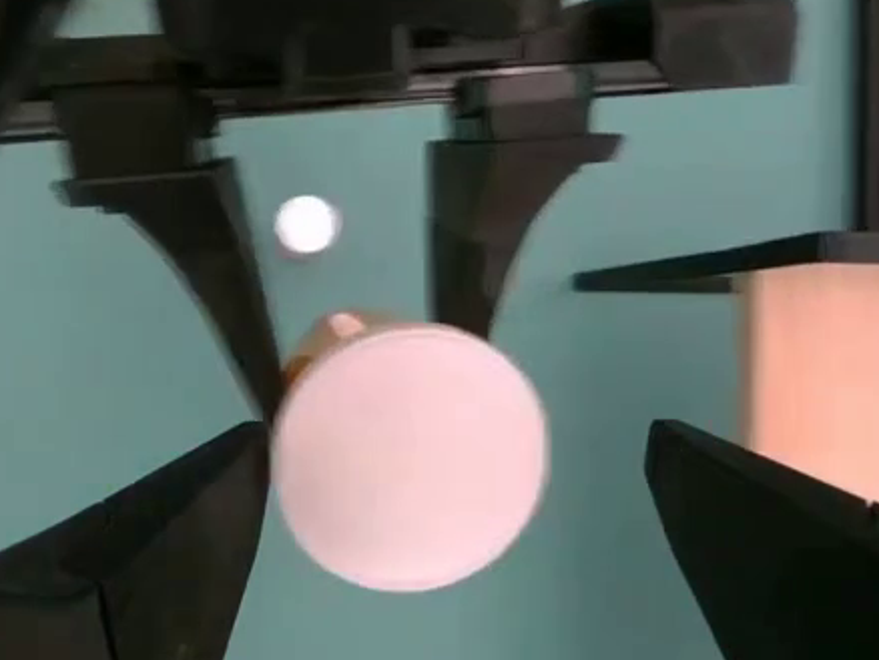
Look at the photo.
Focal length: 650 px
### What advance is still needed to bring the fingertips level with the cap (centimetres)?
1.4 cm

### am I lined up on the cap to within 2.4 cm
(yes/no)
yes

